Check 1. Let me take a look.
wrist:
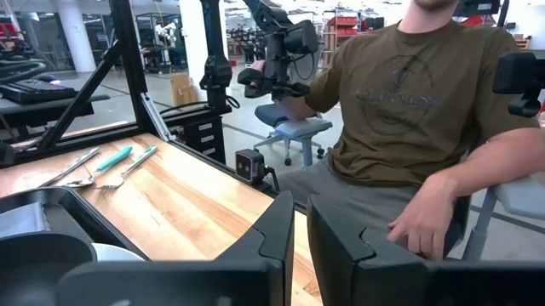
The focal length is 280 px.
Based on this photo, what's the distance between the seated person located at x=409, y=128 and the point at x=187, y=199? 47.1 centimeters.
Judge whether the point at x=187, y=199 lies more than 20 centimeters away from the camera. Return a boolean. True
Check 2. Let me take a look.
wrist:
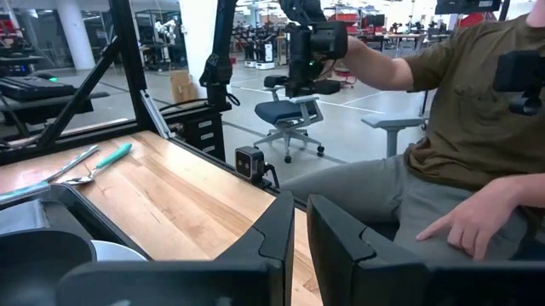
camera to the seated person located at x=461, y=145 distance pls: 54.3 centimeters.
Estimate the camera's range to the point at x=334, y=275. 7.1 centimeters.
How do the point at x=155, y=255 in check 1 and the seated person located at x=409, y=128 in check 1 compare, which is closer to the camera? The point at x=155, y=255 in check 1.
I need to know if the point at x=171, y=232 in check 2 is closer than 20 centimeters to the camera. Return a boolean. False
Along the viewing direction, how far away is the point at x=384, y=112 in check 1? 61.0 centimeters.
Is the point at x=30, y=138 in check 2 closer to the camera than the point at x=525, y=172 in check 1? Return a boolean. False
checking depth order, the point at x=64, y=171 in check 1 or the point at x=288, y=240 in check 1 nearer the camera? The point at x=288, y=240 in check 1.
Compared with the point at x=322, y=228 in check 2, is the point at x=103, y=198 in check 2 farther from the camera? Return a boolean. True
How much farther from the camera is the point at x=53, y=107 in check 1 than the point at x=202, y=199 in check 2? 39.0 centimeters.
